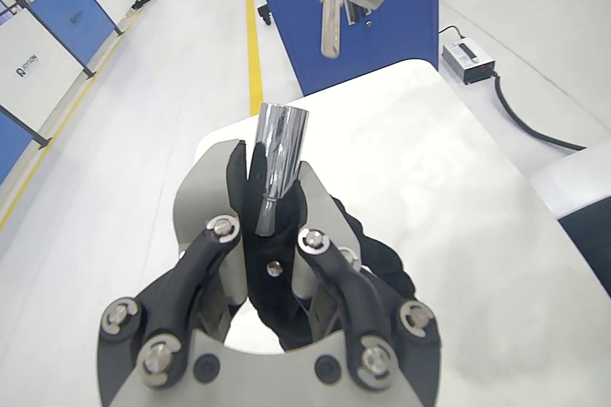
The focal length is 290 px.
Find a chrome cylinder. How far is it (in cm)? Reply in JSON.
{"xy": [281, 150], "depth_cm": 10.9}
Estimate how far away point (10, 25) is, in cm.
292.7
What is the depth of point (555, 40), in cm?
126.6
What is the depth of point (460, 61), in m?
1.311
